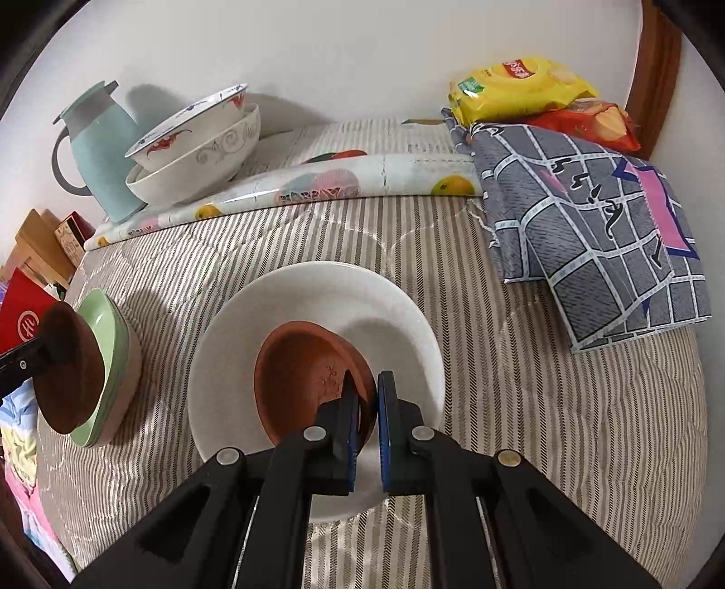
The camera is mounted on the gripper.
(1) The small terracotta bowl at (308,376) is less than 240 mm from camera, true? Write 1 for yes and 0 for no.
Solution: 1
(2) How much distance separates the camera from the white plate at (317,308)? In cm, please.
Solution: 15.1 cm
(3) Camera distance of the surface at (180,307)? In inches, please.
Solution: 8.3 in
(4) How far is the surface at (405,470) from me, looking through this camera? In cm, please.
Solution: 6.8 cm
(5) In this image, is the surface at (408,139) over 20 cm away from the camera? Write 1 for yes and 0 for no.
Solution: 1
